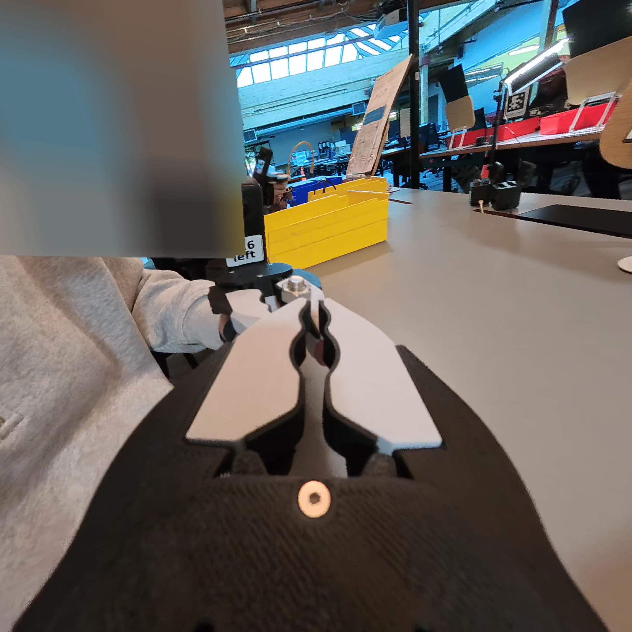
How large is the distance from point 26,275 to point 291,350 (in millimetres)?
274

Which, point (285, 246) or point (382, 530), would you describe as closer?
point (382, 530)

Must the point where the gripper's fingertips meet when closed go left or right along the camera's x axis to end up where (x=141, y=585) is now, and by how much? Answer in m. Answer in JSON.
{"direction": "left", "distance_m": 0.026}

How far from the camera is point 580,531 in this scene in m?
0.146

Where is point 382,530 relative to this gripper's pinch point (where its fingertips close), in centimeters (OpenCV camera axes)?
(1.2, 4.5, -9.9)

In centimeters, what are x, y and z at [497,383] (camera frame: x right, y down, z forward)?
(16.2, 6.1, 23.7)

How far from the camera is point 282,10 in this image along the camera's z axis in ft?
14.040

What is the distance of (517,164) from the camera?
1.885 metres

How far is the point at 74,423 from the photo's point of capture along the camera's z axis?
0.218m

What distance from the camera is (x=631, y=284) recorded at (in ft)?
1.015

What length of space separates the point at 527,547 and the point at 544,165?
2.684 metres

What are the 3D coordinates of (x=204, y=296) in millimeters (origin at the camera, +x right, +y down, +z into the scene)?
(-139, -25, 331)

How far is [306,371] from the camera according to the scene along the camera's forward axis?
1.000 feet

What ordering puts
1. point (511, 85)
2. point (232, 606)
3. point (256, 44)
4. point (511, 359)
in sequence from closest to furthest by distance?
point (232, 606)
point (511, 359)
point (511, 85)
point (256, 44)

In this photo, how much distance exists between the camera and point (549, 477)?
17.0cm

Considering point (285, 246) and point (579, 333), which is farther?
point (285, 246)

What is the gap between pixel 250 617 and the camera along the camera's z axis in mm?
38

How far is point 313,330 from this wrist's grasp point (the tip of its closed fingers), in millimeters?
28

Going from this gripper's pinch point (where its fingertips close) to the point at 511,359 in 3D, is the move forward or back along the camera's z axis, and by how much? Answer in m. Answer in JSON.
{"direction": "forward", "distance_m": 0.111}

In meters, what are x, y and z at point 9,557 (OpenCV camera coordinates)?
(-0.166, 0.131, 0.144)

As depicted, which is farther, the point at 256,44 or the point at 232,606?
the point at 256,44

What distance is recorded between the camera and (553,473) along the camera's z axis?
17.1 centimetres

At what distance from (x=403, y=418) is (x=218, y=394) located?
0.170 ft

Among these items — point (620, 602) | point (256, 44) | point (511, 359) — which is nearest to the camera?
point (620, 602)

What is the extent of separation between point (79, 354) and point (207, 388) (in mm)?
239

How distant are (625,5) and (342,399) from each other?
2213 mm

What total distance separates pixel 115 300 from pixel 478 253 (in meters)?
0.544
